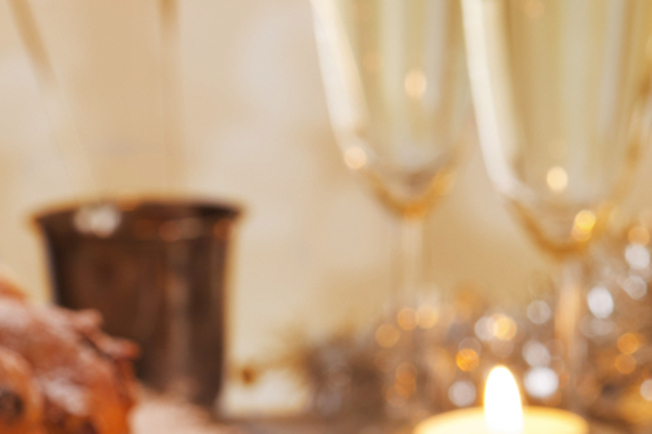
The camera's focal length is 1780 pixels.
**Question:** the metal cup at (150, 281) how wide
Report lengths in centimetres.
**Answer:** about 7 cm

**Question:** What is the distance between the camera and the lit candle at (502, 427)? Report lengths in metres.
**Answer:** about 0.44 m

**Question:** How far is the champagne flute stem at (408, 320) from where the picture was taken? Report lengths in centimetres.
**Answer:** about 55 cm

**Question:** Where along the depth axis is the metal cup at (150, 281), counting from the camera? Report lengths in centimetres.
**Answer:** about 57 cm

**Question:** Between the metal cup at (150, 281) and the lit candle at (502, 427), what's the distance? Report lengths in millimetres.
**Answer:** about 157 mm

